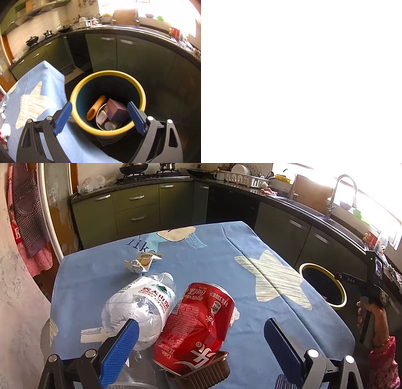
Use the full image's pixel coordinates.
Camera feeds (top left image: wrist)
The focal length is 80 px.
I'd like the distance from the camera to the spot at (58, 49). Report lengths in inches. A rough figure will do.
50 in
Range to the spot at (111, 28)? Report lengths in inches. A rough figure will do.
18 in
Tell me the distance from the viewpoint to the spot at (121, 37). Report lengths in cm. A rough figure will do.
43 cm
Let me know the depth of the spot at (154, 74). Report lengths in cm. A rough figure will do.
40 cm
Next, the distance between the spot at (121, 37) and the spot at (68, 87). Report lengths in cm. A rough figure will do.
106 cm
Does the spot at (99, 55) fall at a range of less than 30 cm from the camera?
no
